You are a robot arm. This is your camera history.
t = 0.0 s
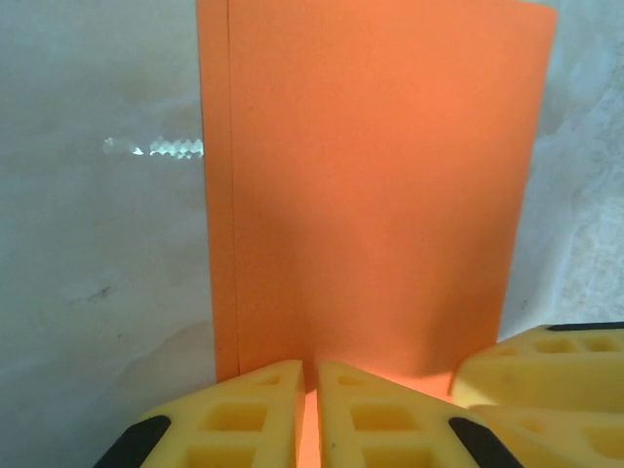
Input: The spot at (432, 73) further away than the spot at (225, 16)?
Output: Yes
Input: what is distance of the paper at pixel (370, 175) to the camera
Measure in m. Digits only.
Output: 0.091
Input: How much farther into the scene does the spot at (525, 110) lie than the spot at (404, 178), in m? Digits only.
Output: 0.030
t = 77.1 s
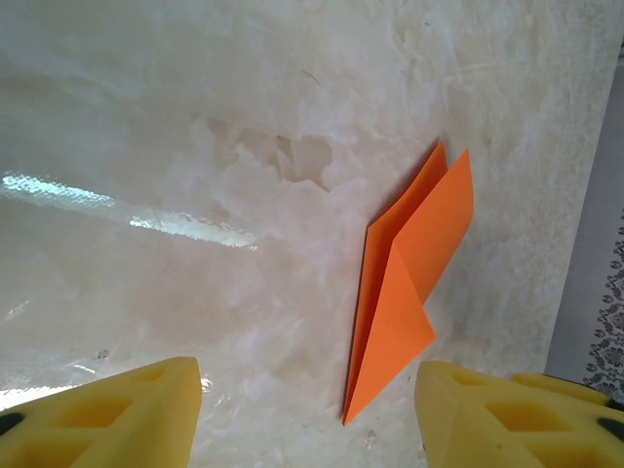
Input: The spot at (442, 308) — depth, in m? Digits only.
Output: 0.330
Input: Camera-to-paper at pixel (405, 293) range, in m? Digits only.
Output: 0.277
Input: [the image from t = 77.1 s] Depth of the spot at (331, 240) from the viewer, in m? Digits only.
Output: 0.223
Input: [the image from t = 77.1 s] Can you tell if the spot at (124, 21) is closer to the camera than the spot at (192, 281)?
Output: Yes
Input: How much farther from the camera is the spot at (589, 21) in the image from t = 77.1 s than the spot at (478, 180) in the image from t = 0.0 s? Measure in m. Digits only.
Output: 0.360
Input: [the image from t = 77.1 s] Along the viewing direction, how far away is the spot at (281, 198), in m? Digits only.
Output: 0.193
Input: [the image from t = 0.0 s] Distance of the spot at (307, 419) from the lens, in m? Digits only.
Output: 0.097
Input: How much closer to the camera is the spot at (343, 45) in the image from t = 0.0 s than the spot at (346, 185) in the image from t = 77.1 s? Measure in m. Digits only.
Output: 0.147
